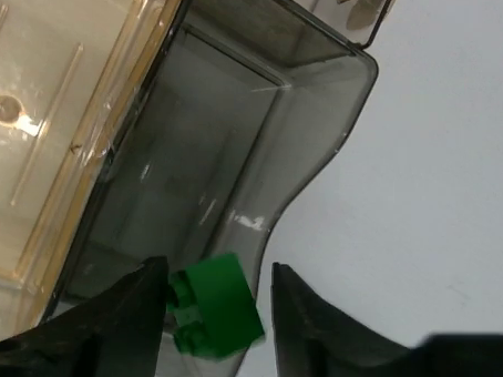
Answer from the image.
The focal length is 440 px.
Is the breadth of the green brick @ (217, 305) smaller than 50 millimetres?
yes
